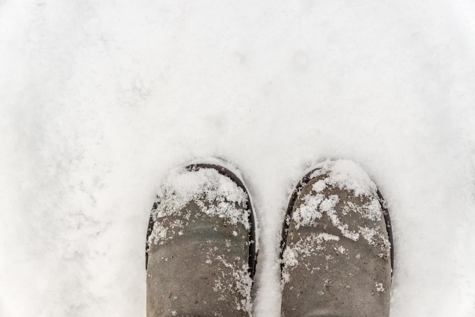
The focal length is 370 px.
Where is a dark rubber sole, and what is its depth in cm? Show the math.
Pixel: (291, 208)
Edges: (285, 212), (392, 229)
Apparent size = √((392 - 285)² + (229 - 212)²) = 108 px
Real size ≈ 10.6 cm
Depth = focal length · real size / apparent size = 370 · 10.6 / 108 = 36.3 cm
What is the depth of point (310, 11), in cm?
37.8
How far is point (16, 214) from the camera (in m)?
0.378
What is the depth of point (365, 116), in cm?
37.3
